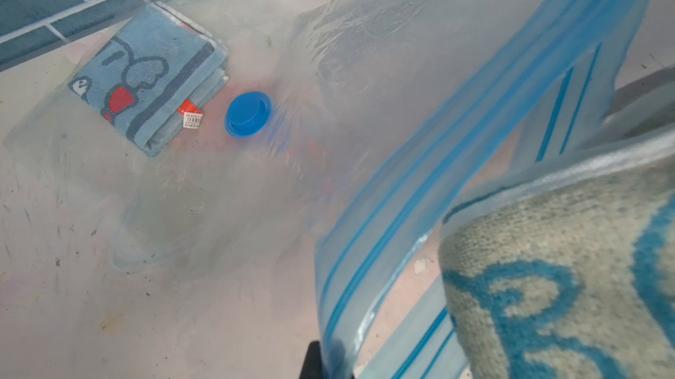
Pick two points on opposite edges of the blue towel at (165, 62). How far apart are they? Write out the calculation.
Physical span ~ 14.7 cm
Edges: (108, 122), (200, 27)
Span in the image = sqrt((200 - 108)**2 + (122 - 27)**2) = 132 px
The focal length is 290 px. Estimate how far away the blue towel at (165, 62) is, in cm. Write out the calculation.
Depth = focal length * physical span / span in the image = 290 * 14.7 / 132 = 32.3 cm
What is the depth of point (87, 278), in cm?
27.7
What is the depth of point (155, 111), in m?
0.322
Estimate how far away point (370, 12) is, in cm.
34.0
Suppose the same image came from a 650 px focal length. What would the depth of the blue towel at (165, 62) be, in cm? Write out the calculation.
Depth = focal length * physical span / span in the image = 650 * 14.7 / 132 = 72.4 cm
